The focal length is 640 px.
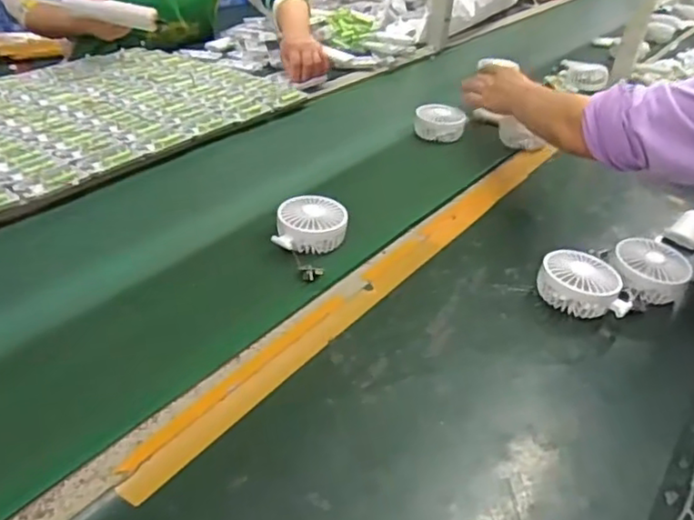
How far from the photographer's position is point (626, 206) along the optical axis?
0.959 m

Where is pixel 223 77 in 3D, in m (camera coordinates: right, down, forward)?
(-0.242, -0.357, 1.243)

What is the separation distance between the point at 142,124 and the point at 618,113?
0.708 meters

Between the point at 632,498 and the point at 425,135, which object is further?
the point at 425,135

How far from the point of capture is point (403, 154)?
1.106m

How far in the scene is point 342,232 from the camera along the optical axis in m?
0.807

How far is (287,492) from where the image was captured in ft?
1.685

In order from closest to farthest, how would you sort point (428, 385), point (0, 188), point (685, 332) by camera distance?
point (428, 385), point (685, 332), point (0, 188)

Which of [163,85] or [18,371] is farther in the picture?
[163,85]

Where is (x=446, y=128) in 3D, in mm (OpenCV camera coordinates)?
(173, -230, 1126)

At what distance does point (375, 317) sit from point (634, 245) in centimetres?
34.4

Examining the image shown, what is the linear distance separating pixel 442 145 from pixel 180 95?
0.482 m

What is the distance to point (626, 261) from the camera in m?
0.778

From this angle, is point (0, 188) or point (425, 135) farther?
point (425, 135)

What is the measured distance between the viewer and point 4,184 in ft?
2.754

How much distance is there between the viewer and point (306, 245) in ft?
2.613

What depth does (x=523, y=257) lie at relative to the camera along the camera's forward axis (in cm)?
82.3

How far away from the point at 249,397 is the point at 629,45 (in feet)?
3.973

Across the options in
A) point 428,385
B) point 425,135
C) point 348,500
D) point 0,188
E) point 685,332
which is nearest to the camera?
point 348,500

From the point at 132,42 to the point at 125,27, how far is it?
0.529ft

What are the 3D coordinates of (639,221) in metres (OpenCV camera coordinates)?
(0.416, -0.055, 0.923)

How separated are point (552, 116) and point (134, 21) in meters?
0.777

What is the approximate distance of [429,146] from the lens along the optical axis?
3.750 feet
